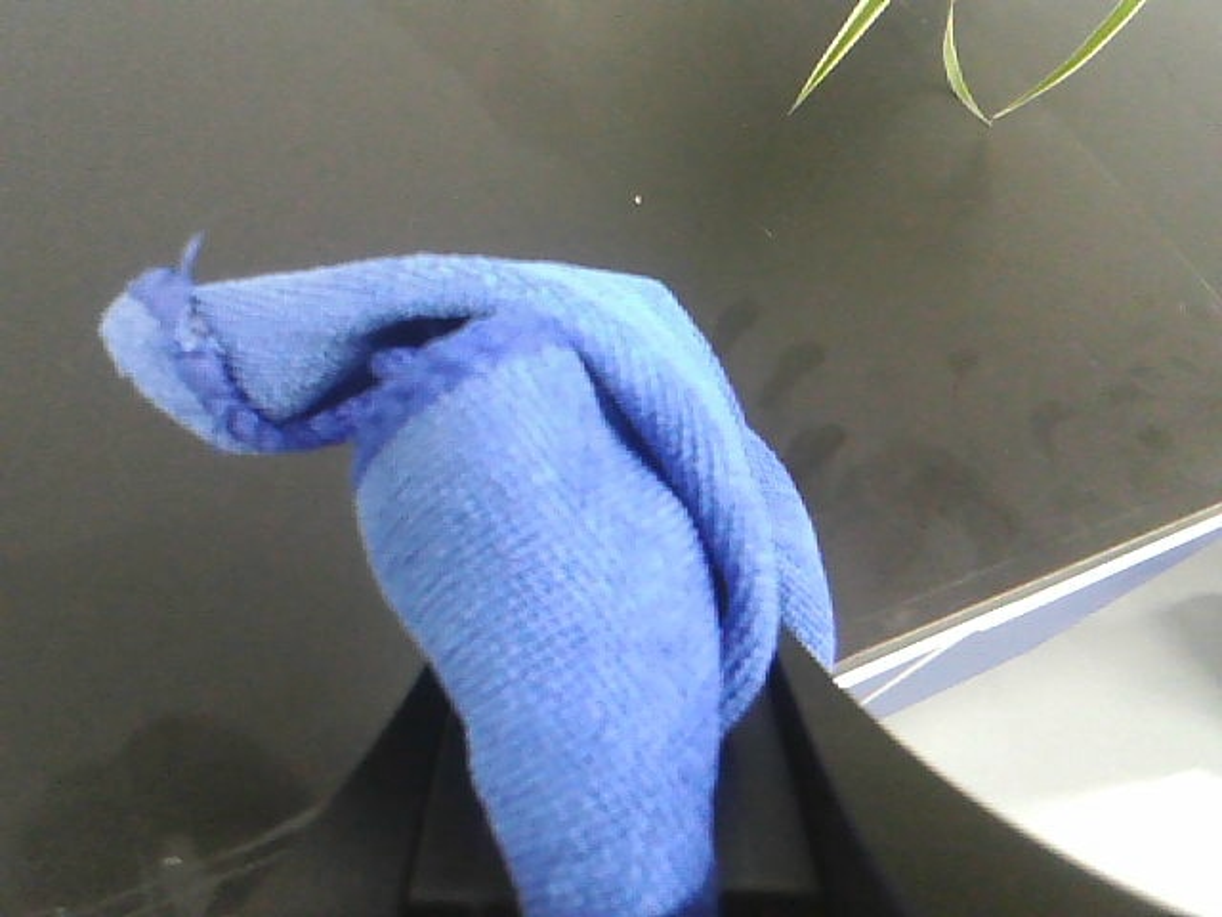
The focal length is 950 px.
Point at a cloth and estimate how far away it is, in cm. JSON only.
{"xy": [592, 549], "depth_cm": 8.1}
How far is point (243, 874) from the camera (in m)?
0.25
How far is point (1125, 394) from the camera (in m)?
0.43
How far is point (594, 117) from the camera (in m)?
0.44
